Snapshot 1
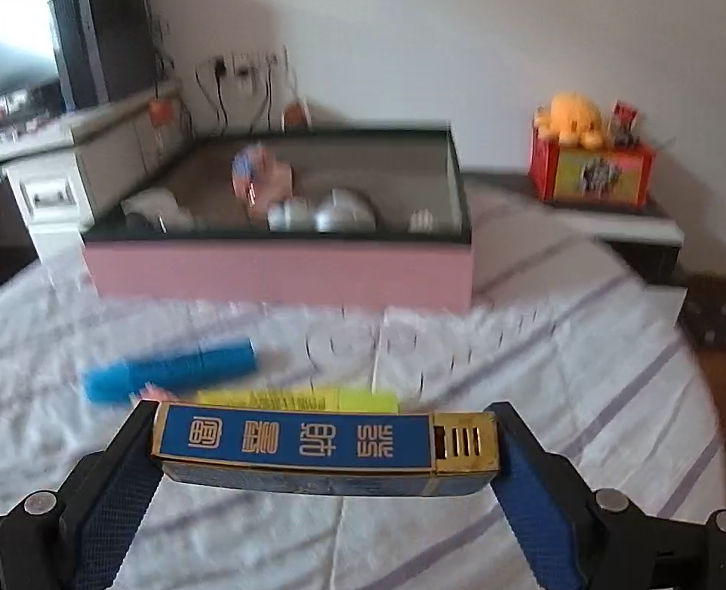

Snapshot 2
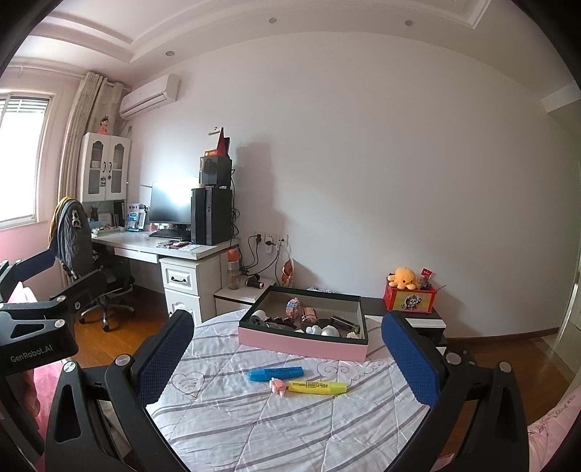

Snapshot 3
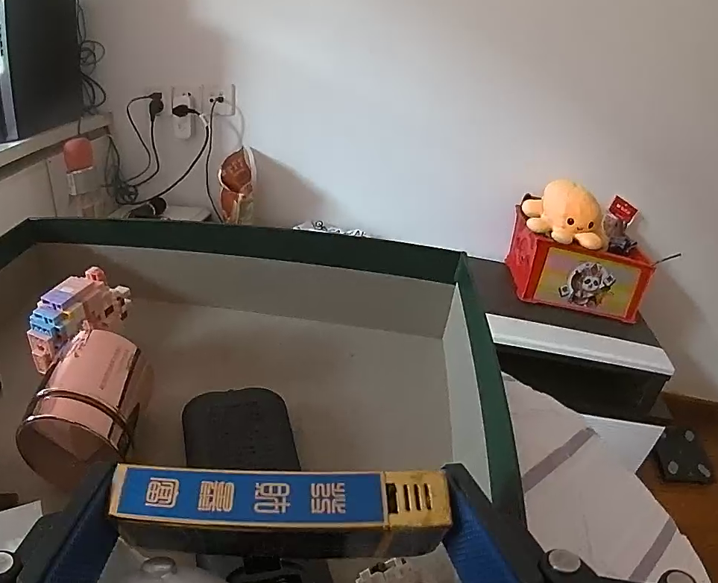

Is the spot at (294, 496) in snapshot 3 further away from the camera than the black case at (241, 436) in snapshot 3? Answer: no
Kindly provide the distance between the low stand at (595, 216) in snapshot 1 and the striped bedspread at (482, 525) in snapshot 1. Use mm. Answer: I'd say 1082 mm.
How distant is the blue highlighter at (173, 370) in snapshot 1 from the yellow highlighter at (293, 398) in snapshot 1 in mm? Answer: It's about 73 mm.
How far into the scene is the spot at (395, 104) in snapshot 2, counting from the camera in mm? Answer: Looks like 1217 mm.
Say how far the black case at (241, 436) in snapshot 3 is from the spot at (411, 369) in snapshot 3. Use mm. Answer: It's about 102 mm.
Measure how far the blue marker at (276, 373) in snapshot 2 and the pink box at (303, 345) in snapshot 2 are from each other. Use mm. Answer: It's about 90 mm.
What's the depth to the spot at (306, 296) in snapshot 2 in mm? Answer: The camera is 652 mm from the spot at (306, 296) in snapshot 2.
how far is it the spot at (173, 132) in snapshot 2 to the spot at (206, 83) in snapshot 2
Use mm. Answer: Around 554 mm, point to point.
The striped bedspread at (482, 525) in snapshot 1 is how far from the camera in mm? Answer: Its depth is about 170 mm.
